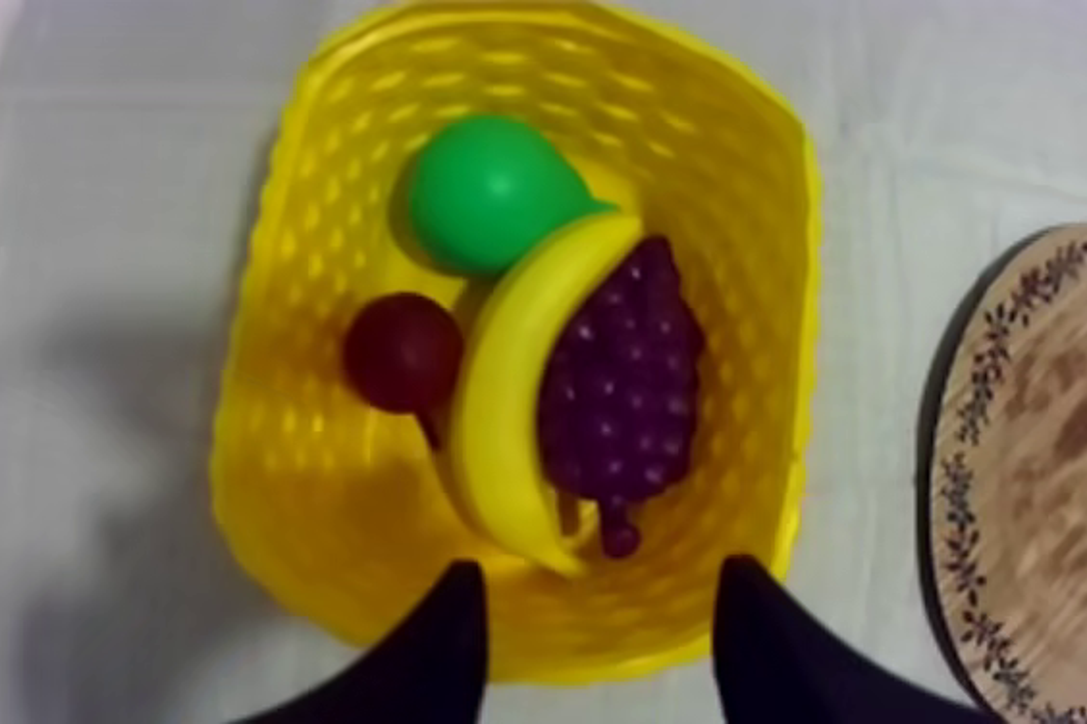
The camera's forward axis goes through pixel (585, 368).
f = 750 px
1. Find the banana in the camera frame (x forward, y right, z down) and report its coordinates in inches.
(11.2, -1.3, 1.9)
